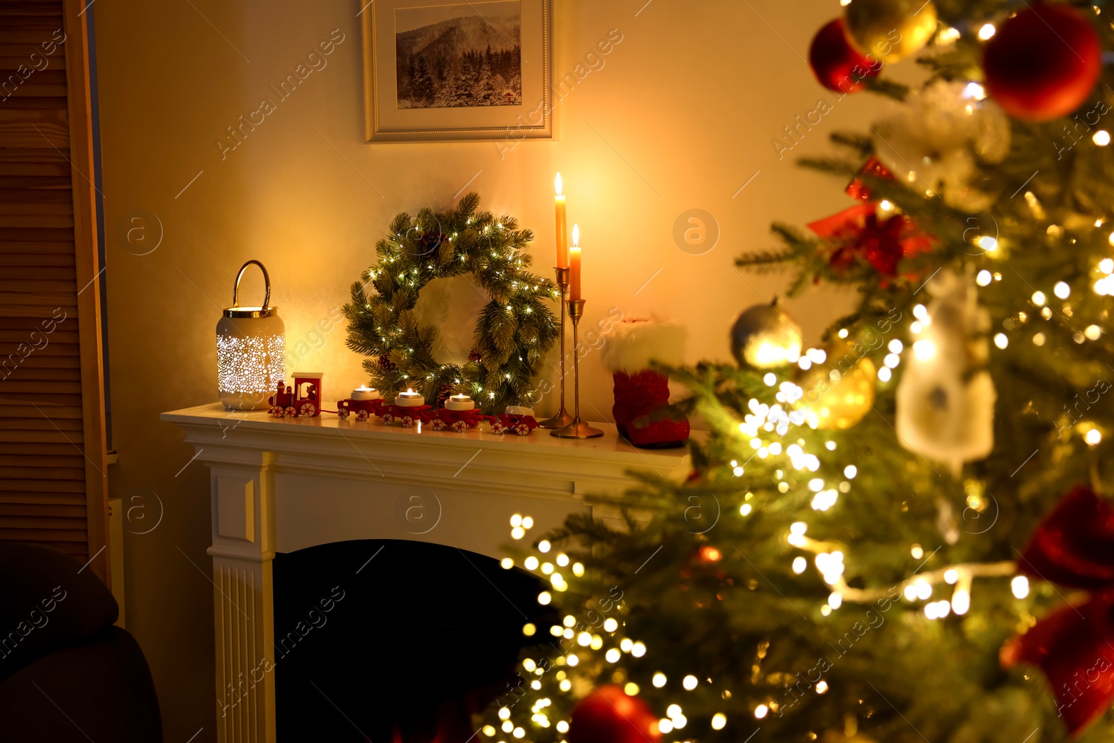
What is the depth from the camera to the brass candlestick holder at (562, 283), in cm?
189.5
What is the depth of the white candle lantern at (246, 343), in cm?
207.4
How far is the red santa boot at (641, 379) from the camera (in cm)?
166.7
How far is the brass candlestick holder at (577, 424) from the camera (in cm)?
180.4
